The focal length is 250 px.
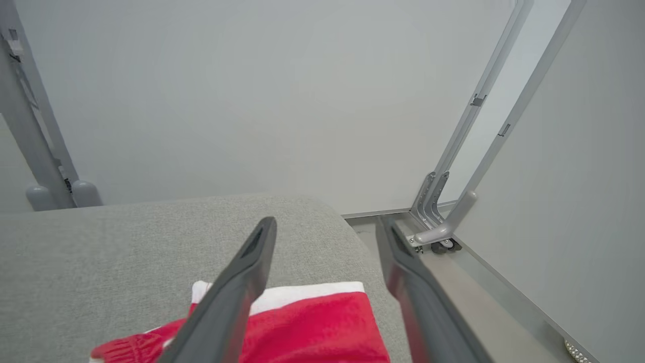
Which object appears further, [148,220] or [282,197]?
[282,197]

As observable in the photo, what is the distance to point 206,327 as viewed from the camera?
0.198 ft

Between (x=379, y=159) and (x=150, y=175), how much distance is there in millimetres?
569

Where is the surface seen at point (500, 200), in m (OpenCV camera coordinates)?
(0.445, -0.002, 0.611)

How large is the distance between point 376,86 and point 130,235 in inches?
21.64

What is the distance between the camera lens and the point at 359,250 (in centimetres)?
28.4

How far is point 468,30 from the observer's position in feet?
1.833

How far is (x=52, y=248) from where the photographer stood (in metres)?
0.203

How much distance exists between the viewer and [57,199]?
18.61 inches

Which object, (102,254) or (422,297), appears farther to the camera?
(102,254)

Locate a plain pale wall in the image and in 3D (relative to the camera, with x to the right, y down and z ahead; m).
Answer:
[252, 100], at (-0.145, -0.208, 0.511)

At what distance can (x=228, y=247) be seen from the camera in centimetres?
24.7

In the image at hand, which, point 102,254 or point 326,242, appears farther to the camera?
point 326,242

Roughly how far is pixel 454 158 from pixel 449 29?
0.351 metres

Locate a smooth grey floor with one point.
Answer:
[484,302]

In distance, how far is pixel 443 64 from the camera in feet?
1.948

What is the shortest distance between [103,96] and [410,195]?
0.830 metres

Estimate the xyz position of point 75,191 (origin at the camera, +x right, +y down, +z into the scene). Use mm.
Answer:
(-503, -20, 487)

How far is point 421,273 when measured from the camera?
0.076 m
